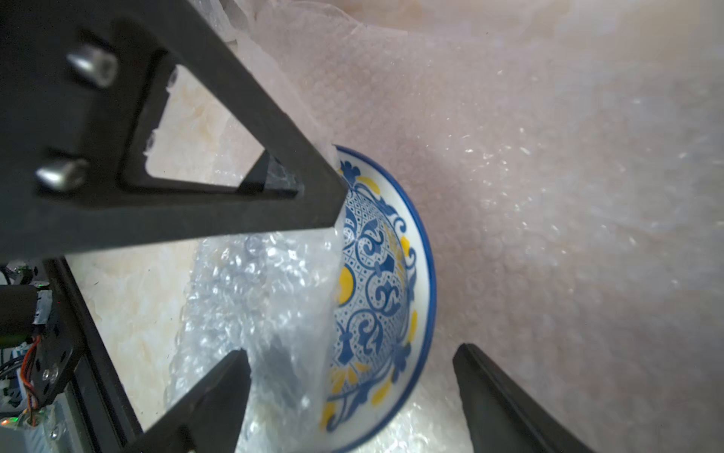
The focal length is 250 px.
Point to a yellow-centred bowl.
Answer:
[379, 274]

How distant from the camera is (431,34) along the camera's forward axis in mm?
175

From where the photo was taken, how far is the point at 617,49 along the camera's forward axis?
0.13 meters

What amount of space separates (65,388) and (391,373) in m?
0.37

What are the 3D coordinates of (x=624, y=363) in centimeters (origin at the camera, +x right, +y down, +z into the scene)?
(11.2, 5.5, 10.4)

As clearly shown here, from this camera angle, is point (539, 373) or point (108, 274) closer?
point (539, 373)

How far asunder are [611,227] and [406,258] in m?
0.10

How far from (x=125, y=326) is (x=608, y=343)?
0.36 metres

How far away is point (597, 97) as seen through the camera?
0.13m

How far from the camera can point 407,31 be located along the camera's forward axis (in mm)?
183

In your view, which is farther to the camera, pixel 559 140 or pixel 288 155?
pixel 559 140

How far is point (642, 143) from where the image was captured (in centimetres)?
11.7

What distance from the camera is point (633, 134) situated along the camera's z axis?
4.69 inches

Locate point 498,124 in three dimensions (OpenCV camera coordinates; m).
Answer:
(0.083, -0.051, 0.144)

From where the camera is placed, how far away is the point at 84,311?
28.1 centimetres

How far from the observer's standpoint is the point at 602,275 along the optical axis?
0.11 metres

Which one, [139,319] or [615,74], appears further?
[139,319]

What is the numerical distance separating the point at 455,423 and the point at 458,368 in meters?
0.05
